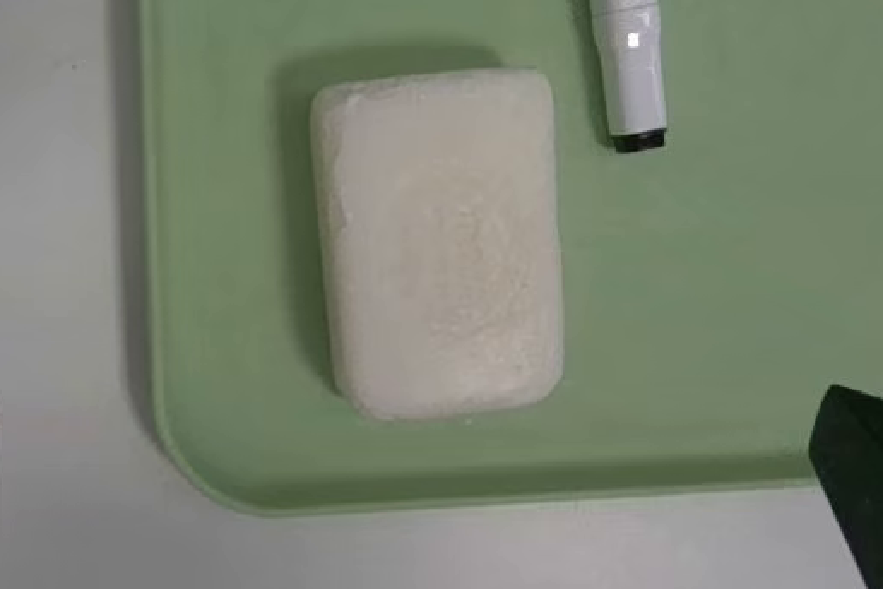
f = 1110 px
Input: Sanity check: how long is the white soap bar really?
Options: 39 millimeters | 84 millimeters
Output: 84 millimeters
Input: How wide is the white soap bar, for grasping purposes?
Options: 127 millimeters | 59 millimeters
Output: 59 millimeters
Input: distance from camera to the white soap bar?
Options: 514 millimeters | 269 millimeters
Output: 269 millimeters
